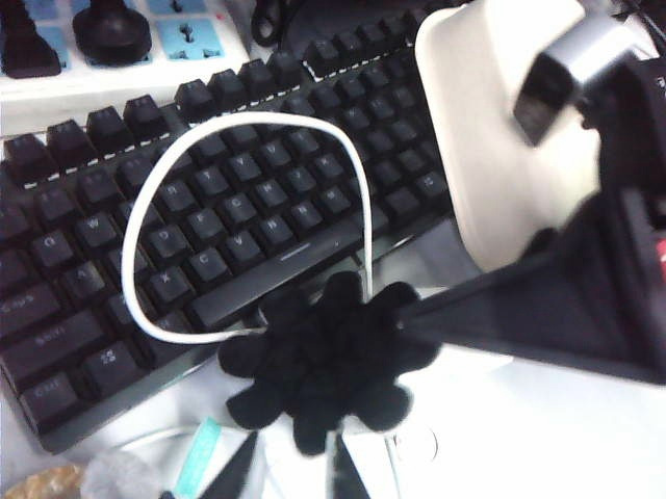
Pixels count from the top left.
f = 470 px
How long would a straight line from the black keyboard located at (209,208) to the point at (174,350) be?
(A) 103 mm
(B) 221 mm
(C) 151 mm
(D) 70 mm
(D)
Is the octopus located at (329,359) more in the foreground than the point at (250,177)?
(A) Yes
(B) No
(A)
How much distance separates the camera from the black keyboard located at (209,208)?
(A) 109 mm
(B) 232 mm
(B)
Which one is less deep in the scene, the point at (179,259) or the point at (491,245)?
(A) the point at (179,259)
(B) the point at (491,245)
(A)
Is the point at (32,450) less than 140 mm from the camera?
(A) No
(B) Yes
(A)
